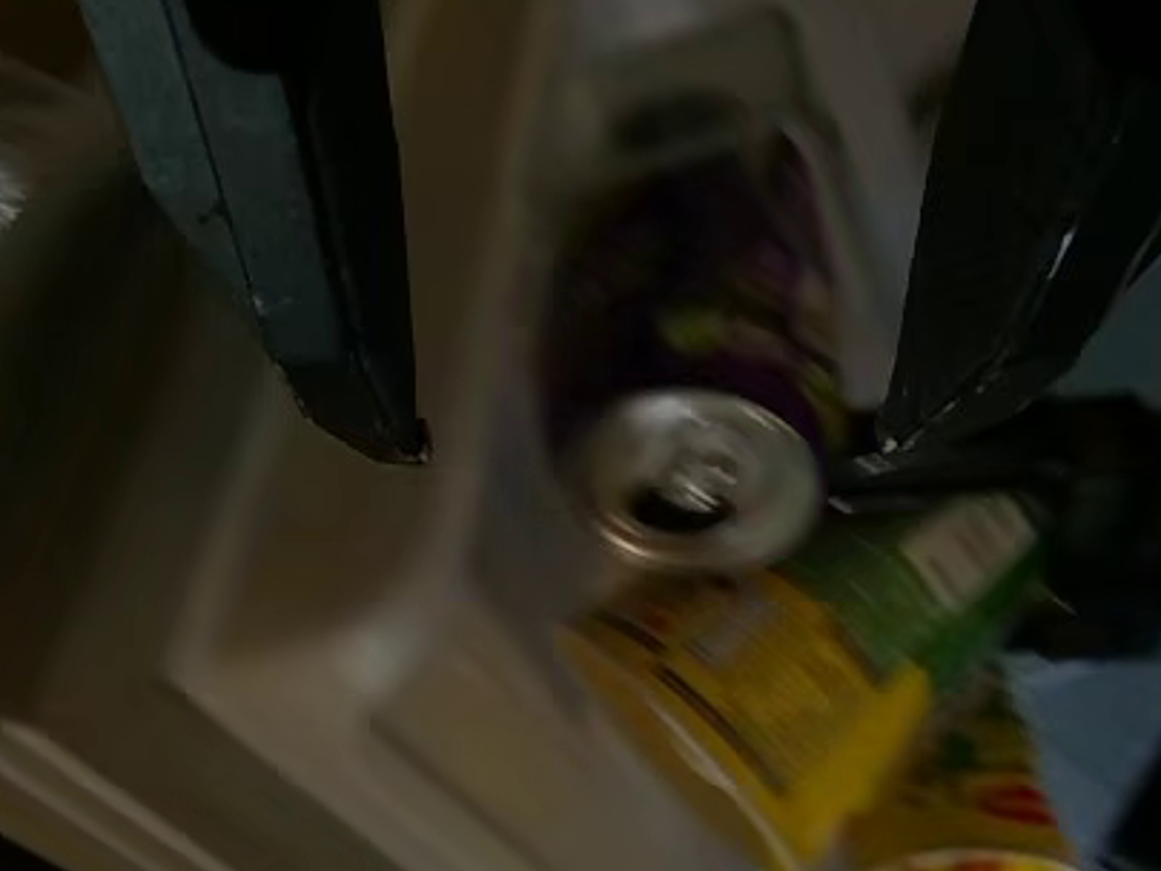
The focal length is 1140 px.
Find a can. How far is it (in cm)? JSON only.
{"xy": [698, 411], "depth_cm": 20.9}
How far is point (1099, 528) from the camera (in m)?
0.27
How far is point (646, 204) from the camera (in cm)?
23.9
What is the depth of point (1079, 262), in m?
0.08
